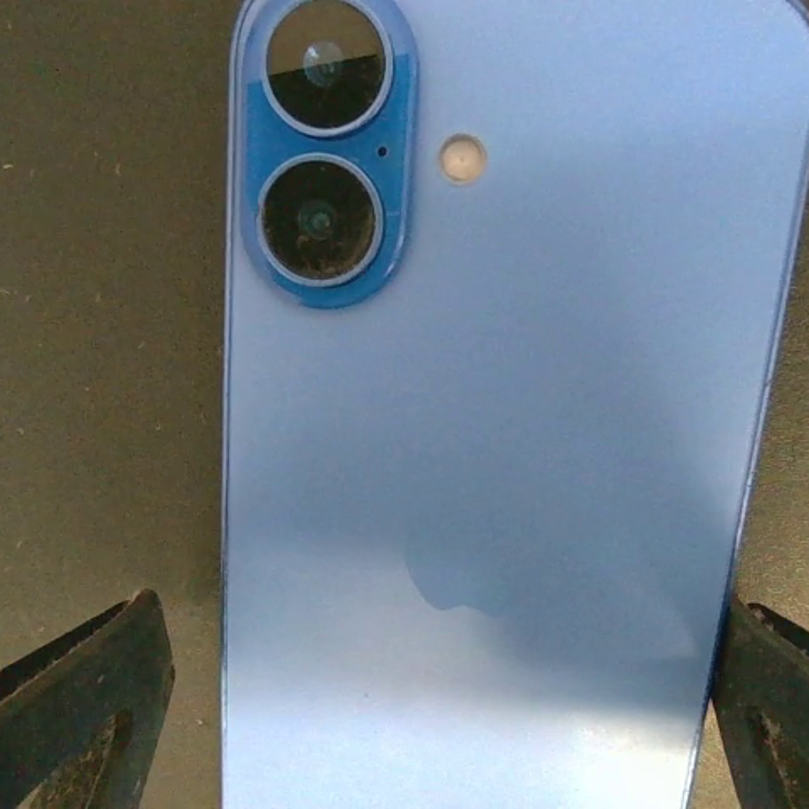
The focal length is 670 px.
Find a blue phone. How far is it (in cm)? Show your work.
Position in the image: (501, 439)
Endpoints: (223, 402), (765, 406)
Span in pixels = sqrt((765 - 223)^2 + (406 - 402)^2) = 542 px
Actual span: about 7.2 cm
Distance from the camera = focal length * actual span / span in pixels = 670 * 7.2 / 542 = 8.9 cm
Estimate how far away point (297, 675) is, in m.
0.10
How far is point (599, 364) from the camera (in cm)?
8.4
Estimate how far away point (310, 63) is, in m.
0.08
